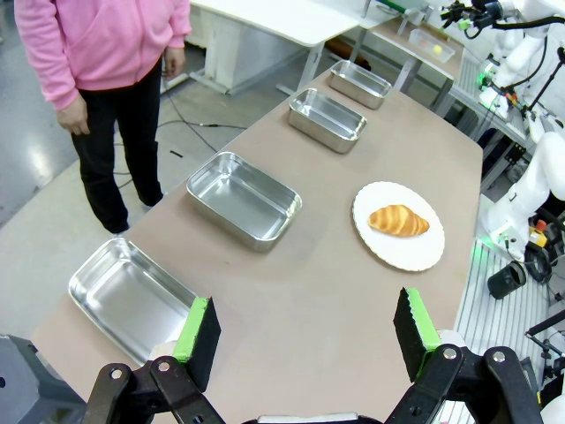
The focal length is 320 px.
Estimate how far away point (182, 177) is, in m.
1.72
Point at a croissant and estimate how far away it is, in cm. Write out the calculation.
Pixel: (397, 220)
Edge pixels: (399, 204), (399, 237)
Size in pixels = 237 − 204 = 33 px
Actual size ≈ 6.8 cm
Depth = focal length × actual size ÷ size in pixels = 320 × 6.8 ÷ 33 = 65.9 cm
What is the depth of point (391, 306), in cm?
54.4
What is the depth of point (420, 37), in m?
1.52
